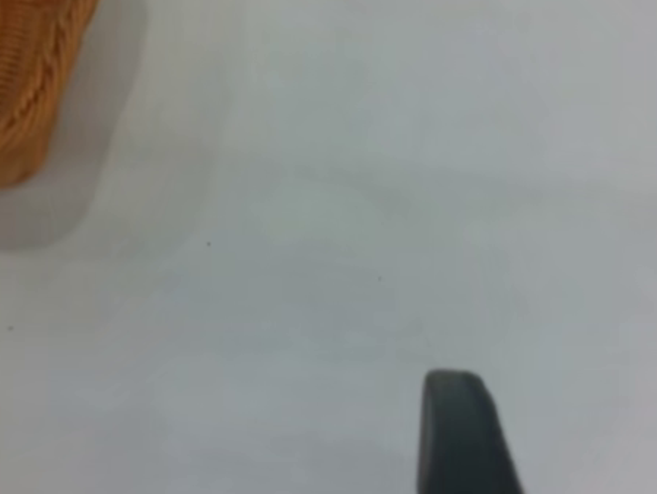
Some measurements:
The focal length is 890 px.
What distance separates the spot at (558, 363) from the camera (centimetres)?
That's 46.5 cm.
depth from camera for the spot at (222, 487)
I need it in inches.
Depth: 16.4 in.
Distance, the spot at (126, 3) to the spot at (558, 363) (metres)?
Close to 0.334 m.
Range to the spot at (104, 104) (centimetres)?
About 51.1 cm from the camera.
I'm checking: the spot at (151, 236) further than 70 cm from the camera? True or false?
false
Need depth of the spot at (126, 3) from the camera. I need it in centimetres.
54.9 cm, roughly.
